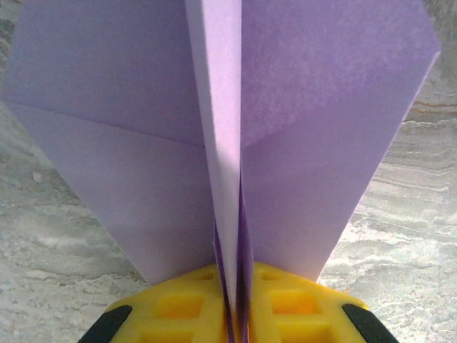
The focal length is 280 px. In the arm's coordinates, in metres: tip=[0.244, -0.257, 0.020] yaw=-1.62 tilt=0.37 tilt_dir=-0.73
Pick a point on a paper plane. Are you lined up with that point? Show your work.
Paper plane: at (300, 143)
Spot straight below the gripper: (232, 269)
Offset right in the picture ≈ 0.013 m
Offset up in the picture ≈ 0.045 m
Picture right, in the arm's axes = (cos(yaw), sin(yaw)) = (cos(-1.62), sin(-1.62)) = (-0.049, -0.999)
Picture up, in the arm's axes = (-sin(yaw), cos(yaw)) = (0.999, -0.049)
Move = offset right × picture right + offset up × picture up = 0.013 × (-0.049, -0.999) + 0.045 × (0.999, -0.049) = (0.044, -0.015) m
Target = tip + move = (0.244, -0.257) + (0.044, -0.015) = (0.288, -0.272) m
Length of the move = √(0.044² + (-0.015)²) = 0.046 m
Lined up (within 0.02 m)? 0.046 ≥ 0.02, so no
